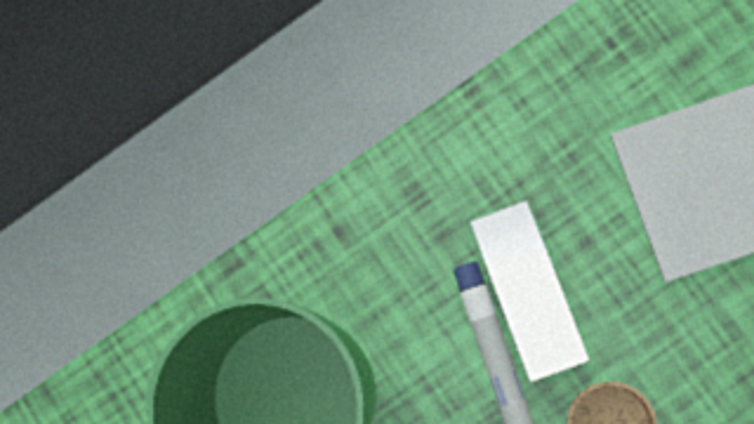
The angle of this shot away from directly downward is 10°.
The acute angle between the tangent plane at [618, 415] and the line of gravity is 90°.
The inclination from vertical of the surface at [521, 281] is 90°.
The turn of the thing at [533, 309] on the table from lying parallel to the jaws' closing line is 69°.
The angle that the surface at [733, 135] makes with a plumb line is 90°.
